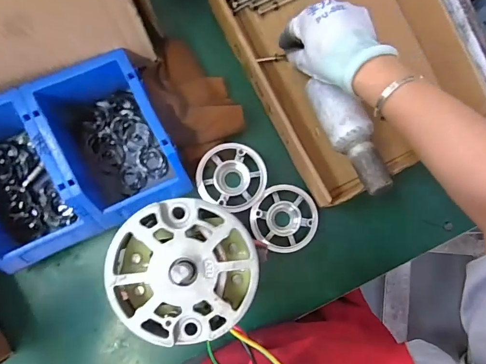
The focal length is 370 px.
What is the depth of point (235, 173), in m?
0.432
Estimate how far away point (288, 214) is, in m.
0.445
